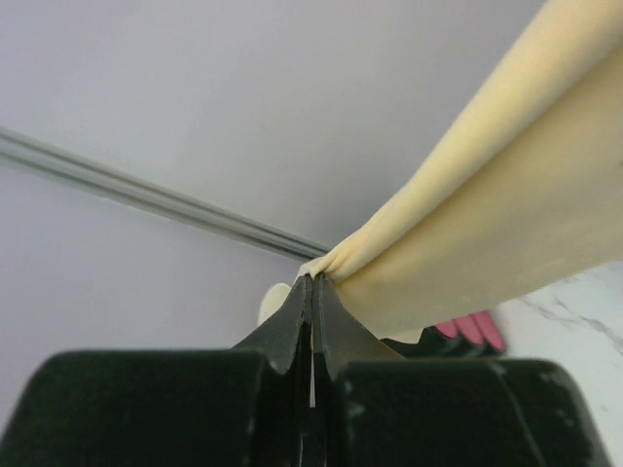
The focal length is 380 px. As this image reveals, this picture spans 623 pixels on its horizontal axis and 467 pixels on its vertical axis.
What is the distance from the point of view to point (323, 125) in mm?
527

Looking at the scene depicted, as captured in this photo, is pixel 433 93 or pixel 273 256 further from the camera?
pixel 273 256

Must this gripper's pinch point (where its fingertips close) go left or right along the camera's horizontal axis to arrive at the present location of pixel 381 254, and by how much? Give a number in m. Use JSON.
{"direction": "right", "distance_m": 0.024}

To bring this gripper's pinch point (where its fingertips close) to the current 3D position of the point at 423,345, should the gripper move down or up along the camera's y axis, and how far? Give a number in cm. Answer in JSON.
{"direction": "down", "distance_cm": 10.9}

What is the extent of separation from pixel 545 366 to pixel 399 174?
0.62 meters

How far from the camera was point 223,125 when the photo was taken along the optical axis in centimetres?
49.5

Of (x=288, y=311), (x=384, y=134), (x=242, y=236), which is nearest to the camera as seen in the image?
(x=288, y=311)

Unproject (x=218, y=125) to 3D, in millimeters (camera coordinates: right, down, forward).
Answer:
(-127, -142, 493)

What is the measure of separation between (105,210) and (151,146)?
4.05 inches

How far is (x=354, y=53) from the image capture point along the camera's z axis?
1.516 feet

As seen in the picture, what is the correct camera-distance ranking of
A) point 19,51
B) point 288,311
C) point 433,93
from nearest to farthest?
point 288,311 < point 19,51 < point 433,93

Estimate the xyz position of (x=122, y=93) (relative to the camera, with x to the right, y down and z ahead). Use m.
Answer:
(-0.225, -0.163, 0.437)

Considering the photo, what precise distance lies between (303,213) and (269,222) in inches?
2.34

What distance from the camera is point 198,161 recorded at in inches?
20.74

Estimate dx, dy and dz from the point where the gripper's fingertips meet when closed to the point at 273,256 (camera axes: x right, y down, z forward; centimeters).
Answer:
(-7.4, 1.8, 50.6)

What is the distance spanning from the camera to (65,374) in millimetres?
33

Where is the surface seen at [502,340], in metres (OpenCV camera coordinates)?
(0.261, 0.148, 0.532)

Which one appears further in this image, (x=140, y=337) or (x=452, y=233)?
(x=140, y=337)

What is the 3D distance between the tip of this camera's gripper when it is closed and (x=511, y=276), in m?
0.08

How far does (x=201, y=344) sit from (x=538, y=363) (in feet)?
1.54

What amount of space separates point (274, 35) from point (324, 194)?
26.2cm

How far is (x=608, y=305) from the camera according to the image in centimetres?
45.6

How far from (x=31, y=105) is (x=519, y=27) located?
1.956ft

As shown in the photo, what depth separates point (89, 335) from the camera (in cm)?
38.2

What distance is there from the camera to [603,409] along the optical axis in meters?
0.43

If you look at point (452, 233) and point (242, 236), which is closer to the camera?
point (452, 233)

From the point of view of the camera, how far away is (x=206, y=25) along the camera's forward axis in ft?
1.32
